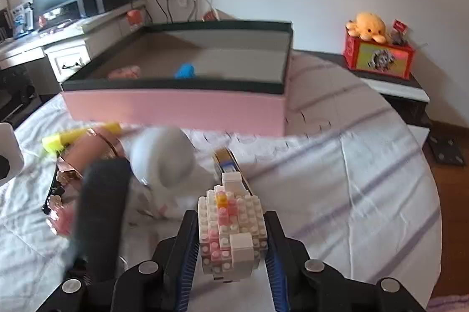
Input: To grasp the white-and-pink brick model at pixel (232, 227), what opening width is needed?
Options: 3 cm | 12 cm | 6 cm
Output: 3 cm
Input: What distance is the white-and-pink brick model at pixel (232, 227) from the camera at?
Options: 10 cm | 15 cm
Output: 10 cm
